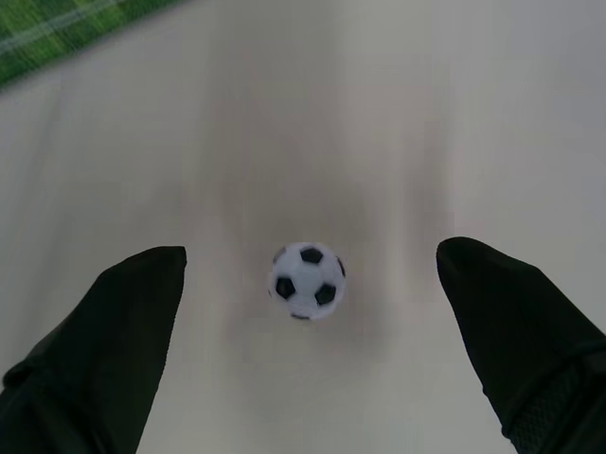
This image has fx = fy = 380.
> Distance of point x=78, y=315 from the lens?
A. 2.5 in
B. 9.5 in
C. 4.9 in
A
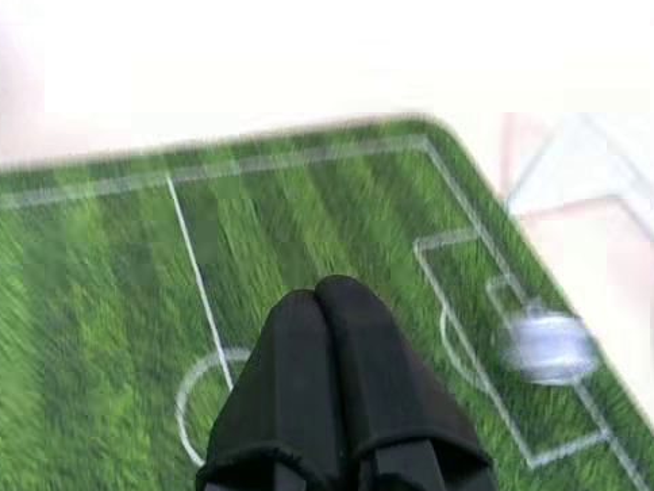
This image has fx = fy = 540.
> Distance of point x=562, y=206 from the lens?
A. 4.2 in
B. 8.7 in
B
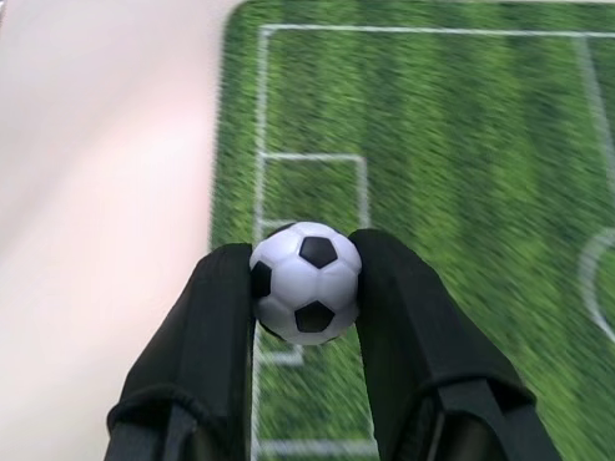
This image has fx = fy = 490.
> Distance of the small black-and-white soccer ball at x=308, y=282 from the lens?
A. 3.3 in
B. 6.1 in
A
